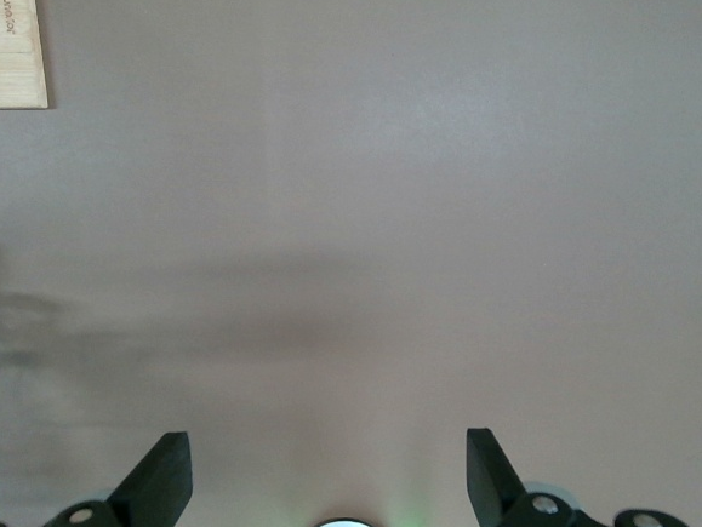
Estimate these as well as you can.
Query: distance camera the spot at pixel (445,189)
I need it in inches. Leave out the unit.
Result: 24.2
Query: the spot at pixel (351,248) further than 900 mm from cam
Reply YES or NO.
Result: NO
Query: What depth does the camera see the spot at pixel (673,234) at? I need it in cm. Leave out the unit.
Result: 61.5
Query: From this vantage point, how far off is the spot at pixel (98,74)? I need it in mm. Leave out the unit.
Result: 601
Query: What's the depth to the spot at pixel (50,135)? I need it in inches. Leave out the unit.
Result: 24.3
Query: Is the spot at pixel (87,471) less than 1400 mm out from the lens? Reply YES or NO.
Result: YES
